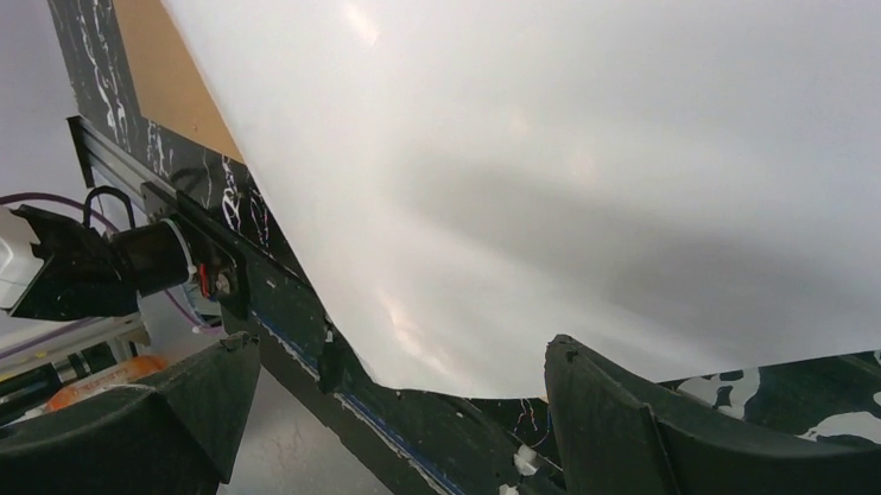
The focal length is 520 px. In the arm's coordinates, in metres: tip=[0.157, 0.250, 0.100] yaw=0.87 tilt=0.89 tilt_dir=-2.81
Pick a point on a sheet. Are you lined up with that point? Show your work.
Sheet: pixel (610, 167)
Going straight down, the gripper lands at: (553, 263)
Error right in the picture ~ 0.015 m
Error up in the picture ~ 0.040 m
Picture right, in the arm's axes = (cos(yaw), sin(yaw)) = (cos(0.87), sin(0.87)) = (0.645, 0.764)
Picture up, in the arm's axes = (-sin(yaw), cos(yaw)) = (-0.764, 0.645)
Move = error right * picture right + error up * picture up = 0.015 * (0.645, 0.764) + 0.040 * (-0.764, 0.645) = (-0.021, 0.037) m
New position = tip + move = (0.157, 0.250) + (-0.021, 0.037) = (0.136, 0.287) m
Distance to move = sqrt((-0.021)**2 + 0.037**2) = 0.043 m
Lined up (within 0.02 m)? 0.043 >= 0.02, so no
